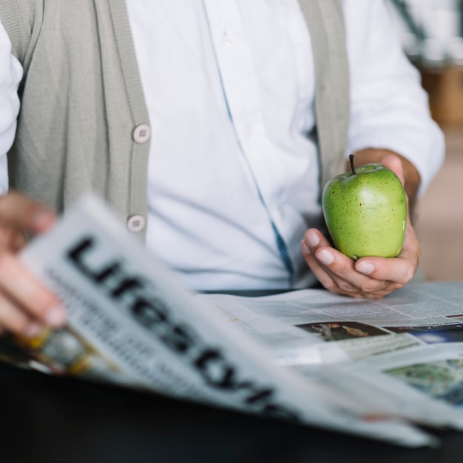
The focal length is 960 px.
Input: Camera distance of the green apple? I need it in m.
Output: 0.821m.
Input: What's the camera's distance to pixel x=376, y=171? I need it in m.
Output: 0.820m.
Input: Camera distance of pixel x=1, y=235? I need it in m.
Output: 0.585m.
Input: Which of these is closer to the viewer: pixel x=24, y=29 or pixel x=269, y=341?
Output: Pixel x=269, y=341.
